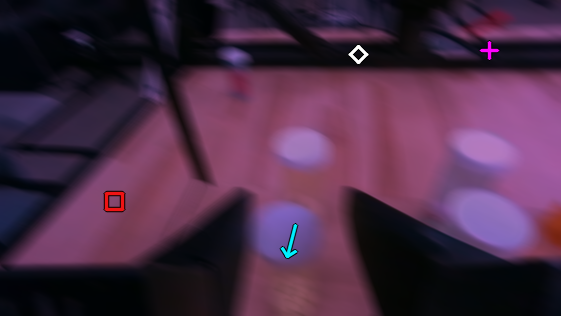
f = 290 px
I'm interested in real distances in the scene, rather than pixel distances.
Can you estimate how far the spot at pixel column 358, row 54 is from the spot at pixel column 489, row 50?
17.9 cm
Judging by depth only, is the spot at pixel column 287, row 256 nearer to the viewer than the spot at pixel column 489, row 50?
yes
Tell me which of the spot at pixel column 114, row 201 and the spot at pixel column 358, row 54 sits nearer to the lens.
the spot at pixel column 114, row 201
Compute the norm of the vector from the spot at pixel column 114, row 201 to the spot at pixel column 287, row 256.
23.1 cm
